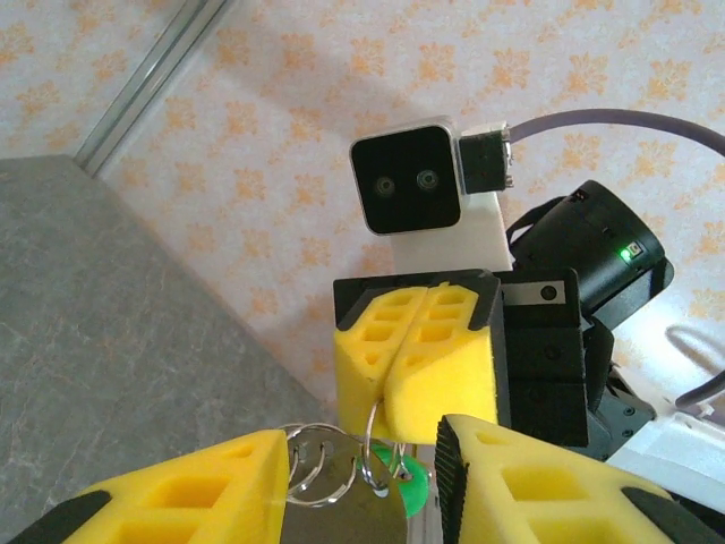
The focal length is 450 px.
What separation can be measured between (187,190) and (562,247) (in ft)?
1.972

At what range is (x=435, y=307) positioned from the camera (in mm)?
143

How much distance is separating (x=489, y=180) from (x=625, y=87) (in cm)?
51.4

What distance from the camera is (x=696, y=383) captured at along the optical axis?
2.166 feet

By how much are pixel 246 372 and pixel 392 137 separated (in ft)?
1.731

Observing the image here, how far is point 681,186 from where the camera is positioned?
58.0cm

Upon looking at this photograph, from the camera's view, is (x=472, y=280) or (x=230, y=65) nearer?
(x=472, y=280)

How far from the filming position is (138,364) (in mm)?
502

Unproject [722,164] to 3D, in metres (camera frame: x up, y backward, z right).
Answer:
(0.138, -0.564, 0.467)

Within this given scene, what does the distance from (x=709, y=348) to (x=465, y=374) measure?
0.717m

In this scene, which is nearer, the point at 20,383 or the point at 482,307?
the point at 482,307

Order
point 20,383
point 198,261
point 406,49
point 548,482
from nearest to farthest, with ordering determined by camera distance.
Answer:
point 548,482, point 20,383, point 406,49, point 198,261

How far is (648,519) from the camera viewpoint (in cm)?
5.5

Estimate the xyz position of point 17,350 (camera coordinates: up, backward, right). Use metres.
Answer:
(-0.072, -0.410, -0.316)

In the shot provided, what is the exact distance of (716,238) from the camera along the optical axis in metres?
0.593

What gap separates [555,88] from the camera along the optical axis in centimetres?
56.9

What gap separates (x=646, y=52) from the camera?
540 mm
